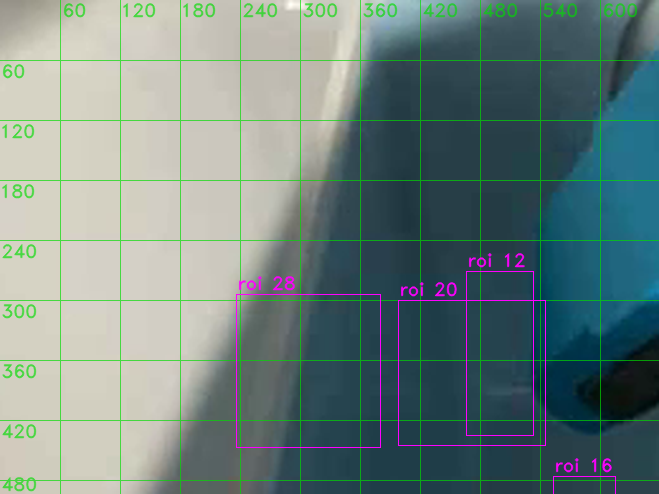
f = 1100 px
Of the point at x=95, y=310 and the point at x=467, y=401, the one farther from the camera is the point at x=467, y=401.
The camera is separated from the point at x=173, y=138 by 128 mm.
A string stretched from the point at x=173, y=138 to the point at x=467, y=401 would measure 176 mm.
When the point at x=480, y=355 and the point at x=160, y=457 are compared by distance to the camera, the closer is the point at x=160, y=457.
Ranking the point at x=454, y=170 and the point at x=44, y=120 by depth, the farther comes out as the point at x=454, y=170.
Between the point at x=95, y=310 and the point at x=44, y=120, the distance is 20 mm.
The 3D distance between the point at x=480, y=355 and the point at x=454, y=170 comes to 62 mm.
